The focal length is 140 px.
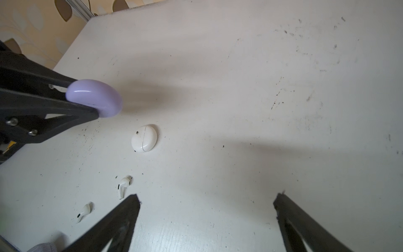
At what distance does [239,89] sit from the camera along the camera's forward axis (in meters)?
0.270

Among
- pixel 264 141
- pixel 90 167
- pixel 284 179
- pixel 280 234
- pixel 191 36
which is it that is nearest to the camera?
pixel 280 234

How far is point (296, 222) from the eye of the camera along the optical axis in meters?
0.068

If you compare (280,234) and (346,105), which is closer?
(280,234)

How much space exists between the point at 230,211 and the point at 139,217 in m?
0.147

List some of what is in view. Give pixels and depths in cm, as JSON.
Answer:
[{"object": "white case", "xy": [144, 138], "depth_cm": 26.0}, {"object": "shut lilac case", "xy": [96, 96], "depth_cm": 14.0}]

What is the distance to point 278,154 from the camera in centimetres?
20.7

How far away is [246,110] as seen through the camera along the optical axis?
248mm

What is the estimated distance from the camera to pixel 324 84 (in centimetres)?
22.9

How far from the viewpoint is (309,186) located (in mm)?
183

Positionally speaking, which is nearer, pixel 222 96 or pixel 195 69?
pixel 222 96

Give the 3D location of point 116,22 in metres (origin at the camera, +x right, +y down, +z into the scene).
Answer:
(-0.347, -0.359, 0.544)

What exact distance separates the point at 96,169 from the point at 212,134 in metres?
0.250

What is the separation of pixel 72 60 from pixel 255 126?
2.201 feet

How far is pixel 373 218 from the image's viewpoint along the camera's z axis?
0.513 ft

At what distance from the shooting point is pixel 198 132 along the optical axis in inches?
10.13

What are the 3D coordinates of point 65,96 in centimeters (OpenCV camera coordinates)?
(-17.6, -3.0, 17.5)

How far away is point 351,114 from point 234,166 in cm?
18.1
